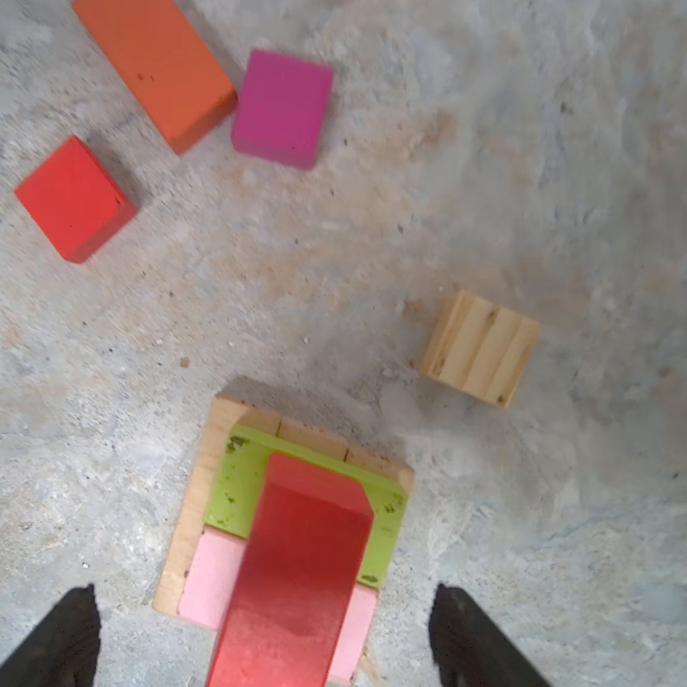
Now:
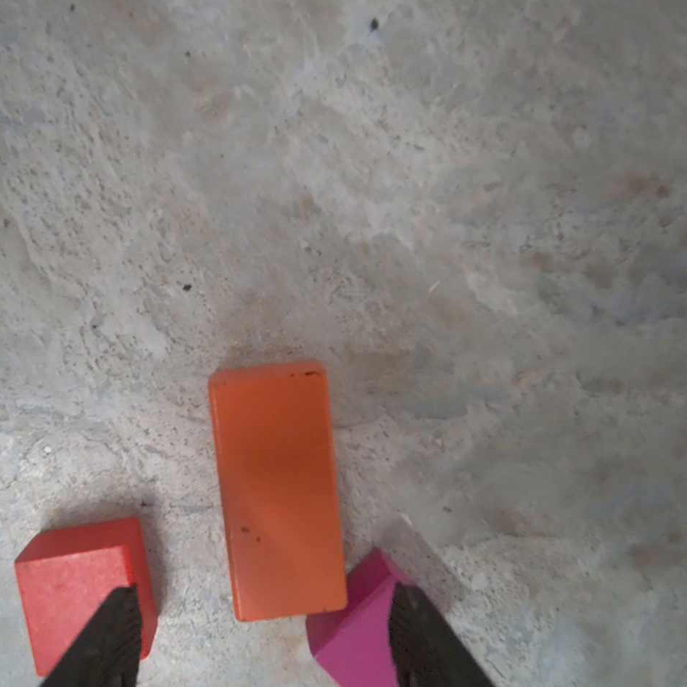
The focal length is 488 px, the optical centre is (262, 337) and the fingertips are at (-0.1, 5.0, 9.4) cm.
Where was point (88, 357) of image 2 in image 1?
[7, 68]
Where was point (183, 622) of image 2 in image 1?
[157, 205]
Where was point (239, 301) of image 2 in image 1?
out of view
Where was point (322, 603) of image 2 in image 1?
[216, 92]
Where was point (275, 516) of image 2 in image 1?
[158, 60]
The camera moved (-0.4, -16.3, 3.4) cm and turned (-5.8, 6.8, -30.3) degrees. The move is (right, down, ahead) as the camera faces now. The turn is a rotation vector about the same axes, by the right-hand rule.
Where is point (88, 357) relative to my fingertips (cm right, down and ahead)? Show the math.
Same point in image 1: (7, 68)
Lens distortion: small
Without the rotation = (7, 68) rotated by (5.8, -6.8, 30.3) degrees = (121, -140)
Disparity in y = -140 - 357 = -497 px
Pixels from centre = -140 - 337 = -477 px
Depth = (focal length * move down - pixels from centre * move ahead) / disparity = (488 * (-16.3) - (-477) * 3.4) / (-497) = (-7954.4 - (-1621.8)) / (-497) = -6332.6 / (-497) = 12.7 cm
Right of the camera = (x - centre x) * depth / focal length = (88 - 262) * 12.7 / 488 = -4.5 cm
Down from the camera = (y - centre y) * depth / focal length = (357 - 337) * 12.7 / 488 = 0.5 cm
From the fingertips = (right, down, depth) - fingertips = (-4.5, 0.5, 12.7) - (-0.1, 5.0, 9.4) = (-4.4, -4.5, 3.3) cm
If I closed now, would that point be between the fingertips? no
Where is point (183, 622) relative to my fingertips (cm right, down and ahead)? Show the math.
Same point in image 1: (157, 205)
Lens distortion: small
Without the rotation = (157, 205) rotated by (5.8, -6.8, 30.3) degrees = (193, 95)
Disparity in y = 95 - 622 = -527 px
Pixels from centre = 95 - 337 = -242 px
Depth = (focal length * move down - pixels from centre * move ahead) / disparity = (488 * (-16.3) - (-242) * 3.4) / (-527) = (-7954.4 - (-822.8)) / (-527) = -7131.6 / (-527) = 13.5 cm
Right of the camera: about -2.2 cm
Down from the camera: about 7.3 cm
From the fingertips = (right, down, depth) - fingertips = (-2.2, 7.3, 13.5) - (-0.1, 5.0, 9.4) = (-2.1, 2.3, 4.1) cm
If I closed now, would that point be between the fingertips? no
